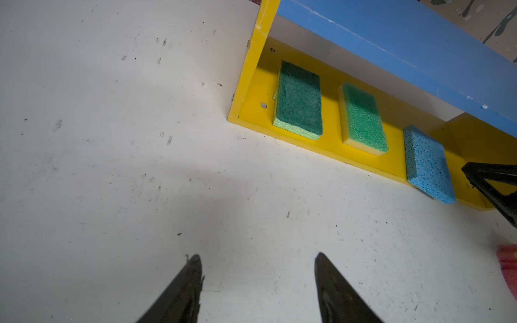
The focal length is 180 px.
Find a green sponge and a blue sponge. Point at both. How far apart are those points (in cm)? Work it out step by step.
Green sponge: at (299, 92), depth ≈ 26.7 cm
Blue sponge: at (426, 163), depth ≈ 30.6 cm
Gap in the image plane ≈ 24.5 cm
Depth gap = 30.6 - 26.7 = 3.9 cm
Straight-line distance = √(gap in the image plane² + depth gap²) = √(24.5² + 3.9²) = 24.8 cm
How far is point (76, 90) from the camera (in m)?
0.194
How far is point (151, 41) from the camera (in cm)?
25.7
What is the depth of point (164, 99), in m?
0.225
